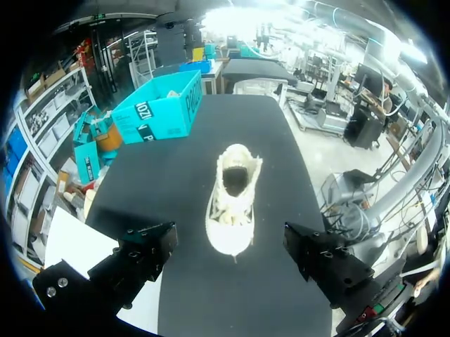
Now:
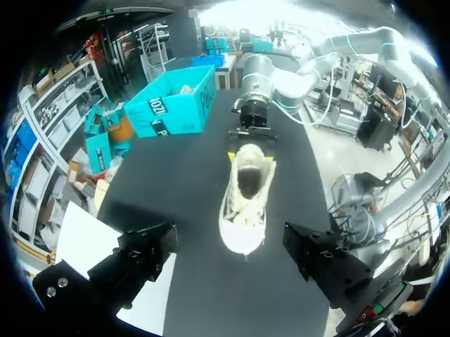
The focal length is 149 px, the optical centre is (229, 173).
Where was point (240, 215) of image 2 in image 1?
[226, 214]
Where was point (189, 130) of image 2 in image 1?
[175, 134]
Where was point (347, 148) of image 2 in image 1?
[335, 149]
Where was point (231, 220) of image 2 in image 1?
[217, 219]
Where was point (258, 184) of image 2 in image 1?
[244, 182]
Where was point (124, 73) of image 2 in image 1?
[112, 81]
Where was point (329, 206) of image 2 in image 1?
[320, 206]
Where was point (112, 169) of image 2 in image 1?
[100, 179]
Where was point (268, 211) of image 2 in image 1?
[256, 209]
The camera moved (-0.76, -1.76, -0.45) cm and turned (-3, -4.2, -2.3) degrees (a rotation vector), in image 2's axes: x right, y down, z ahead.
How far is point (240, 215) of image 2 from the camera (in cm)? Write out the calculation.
In image 1: (226, 214)
Lens distortion: small
Without the rotation = (226, 214) rotated by (3, 4.2, 2.3) degrees = (235, 206)
Disparity in y = 206 - 215 = -9 px, too small to triangulate
Depth ≈ 25.7 cm
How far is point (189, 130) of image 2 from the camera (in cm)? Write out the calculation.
In image 1: (175, 134)
Lens distortion: small
Without the rotation = (175, 134) rotated by (3, 4.2, 2.3) degrees = (188, 125)
Disparity in y = 125 - 130 = -5 px, too small to triangulate
Depth ≈ 49.5 cm
